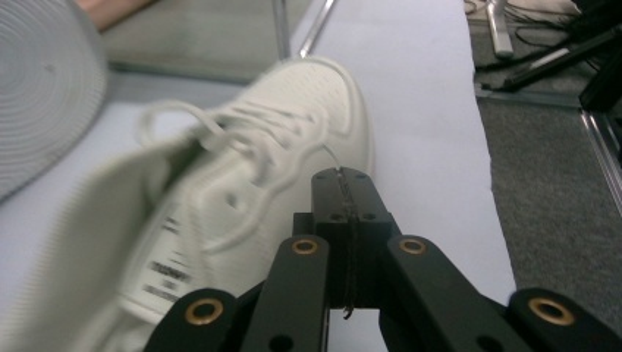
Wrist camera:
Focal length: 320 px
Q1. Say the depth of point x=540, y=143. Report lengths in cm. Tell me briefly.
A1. Roughly 99.5 centimeters.

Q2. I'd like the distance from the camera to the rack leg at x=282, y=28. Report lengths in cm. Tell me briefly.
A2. 24.9 centimeters, roughly.

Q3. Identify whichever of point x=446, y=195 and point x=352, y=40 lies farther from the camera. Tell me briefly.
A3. Point x=352, y=40.

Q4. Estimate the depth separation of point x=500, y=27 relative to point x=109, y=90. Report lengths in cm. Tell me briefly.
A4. Roughly 103.8 centimeters farther from the camera.

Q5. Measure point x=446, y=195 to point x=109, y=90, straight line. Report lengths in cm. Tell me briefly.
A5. Looks like 32.3 centimeters.

